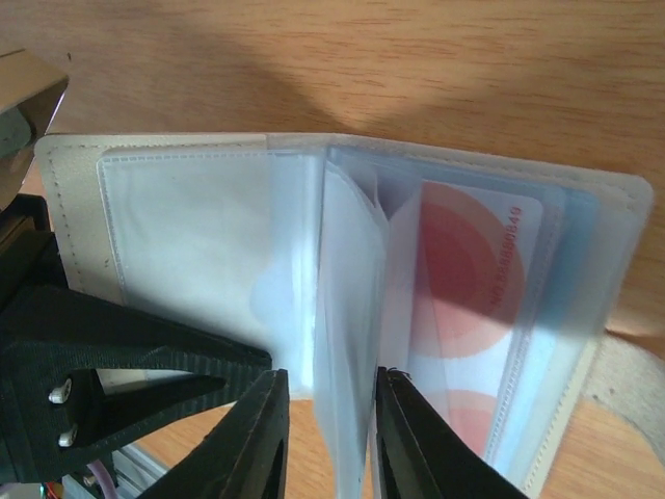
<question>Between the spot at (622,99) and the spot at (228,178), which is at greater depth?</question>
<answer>The spot at (228,178).</answer>
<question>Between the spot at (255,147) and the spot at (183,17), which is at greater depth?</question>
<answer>The spot at (183,17).</answer>
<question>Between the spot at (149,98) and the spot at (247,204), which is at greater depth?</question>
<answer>The spot at (149,98).</answer>
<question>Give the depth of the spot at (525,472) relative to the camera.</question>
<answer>0.129 metres.</answer>
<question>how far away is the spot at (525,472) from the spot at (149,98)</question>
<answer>0.190 metres.</answer>
